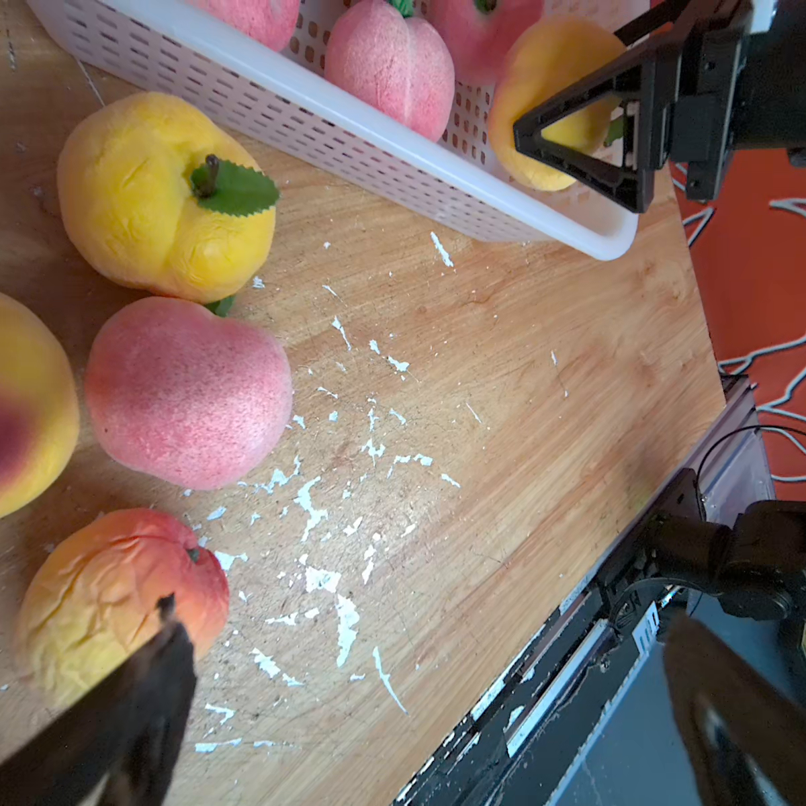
is the claw on the left of the basket at x=163, y=60? Nope
Please indicate whether the leaf at x=230, y=189 is to the right or left of the gripper jaws in the image. Left
Should the gripper be moved down or up in the picture so that it moves toward the leaf at x=230, y=189? Up
To be placed on the leaf at x=230, y=189, does the basket at x=163, y=60 have to go down or up in the frame? Down
